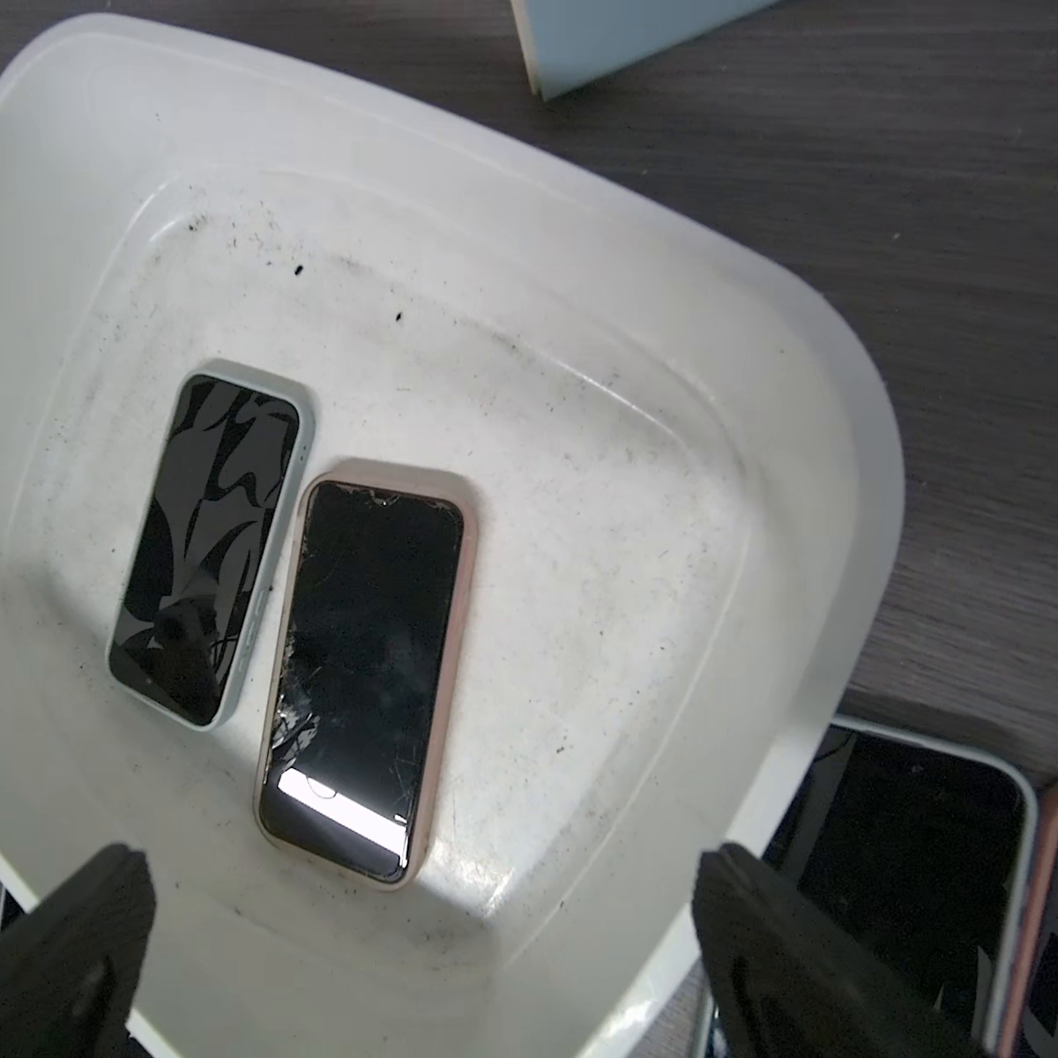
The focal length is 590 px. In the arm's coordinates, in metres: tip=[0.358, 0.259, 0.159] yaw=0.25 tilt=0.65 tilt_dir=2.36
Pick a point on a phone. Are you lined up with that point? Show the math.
Phone: at (378, 592)
Spot straight below the gripper: (580, 707)
Gap right in the picture ≈ -0.080 m
Gap up in the picture ≈ 0.039 m
Picture right, in the arm's axes = (cos(yaw), sin(yaw)) = (cos(0.25), sin(0.25)) = (0.969, 0.247)
Picture up, in the arm's axes = (-sin(yaw), cos(yaw)) = (-0.247, 0.969)
Move = gap right · picture right + gap up · picture up = -0.080 · (0.969, 0.247) + 0.039 · (-0.247, 0.969) = (-0.087, 0.018) m
Target = tip + move = (0.358, 0.259) + (-0.087, 0.018) = (0.271, 0.277) m
Distance to move = √((-0.087)² + 0.018²) = 0.089 m
Lined up (within 0.02 m)? 0.089 ≥ 0.02, so no
